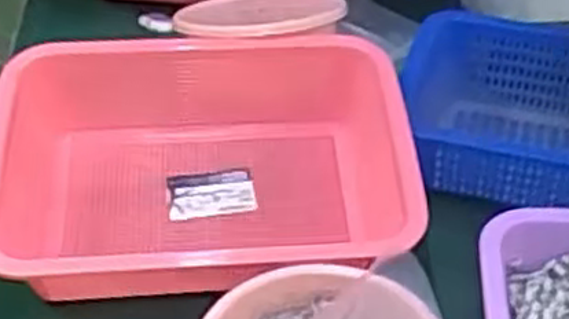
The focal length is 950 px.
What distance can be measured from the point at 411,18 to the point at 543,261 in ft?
1.222

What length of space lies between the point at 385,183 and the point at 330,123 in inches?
2.67

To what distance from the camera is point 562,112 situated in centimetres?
84.3

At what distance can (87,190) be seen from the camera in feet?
2.473

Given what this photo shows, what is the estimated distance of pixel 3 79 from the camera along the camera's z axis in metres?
0.702

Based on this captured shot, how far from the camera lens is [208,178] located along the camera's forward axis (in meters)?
0.765

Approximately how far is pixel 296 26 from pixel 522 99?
0.746 feet

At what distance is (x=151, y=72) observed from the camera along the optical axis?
76.9 centimetres

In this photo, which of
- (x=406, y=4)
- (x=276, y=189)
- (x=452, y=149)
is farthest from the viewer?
(x=406, y=4)

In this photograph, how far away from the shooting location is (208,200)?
0.741 m

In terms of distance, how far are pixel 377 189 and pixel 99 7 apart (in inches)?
15.70

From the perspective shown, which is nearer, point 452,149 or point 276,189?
point 452,149

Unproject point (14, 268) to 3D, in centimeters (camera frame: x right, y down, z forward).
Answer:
(-17.2, 6.9, 61.8)

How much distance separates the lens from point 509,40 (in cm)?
82.8

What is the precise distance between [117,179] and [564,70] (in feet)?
1.314

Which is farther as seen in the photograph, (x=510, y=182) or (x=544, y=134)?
(x=544, y=134)

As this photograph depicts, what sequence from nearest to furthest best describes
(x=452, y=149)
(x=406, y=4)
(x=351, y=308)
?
(x=351, y=308) → (x=452, y=149) → (x=406, y=4)

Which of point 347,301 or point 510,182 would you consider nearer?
point 347,301

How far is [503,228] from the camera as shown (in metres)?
0.638

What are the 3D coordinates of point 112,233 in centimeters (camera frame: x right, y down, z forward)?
(-13.3, 5.7, 74.3)

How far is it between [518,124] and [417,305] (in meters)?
0.316

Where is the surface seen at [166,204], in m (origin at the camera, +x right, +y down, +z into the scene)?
(-0.091, 0.035, 0.746)

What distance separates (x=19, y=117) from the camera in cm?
72.8
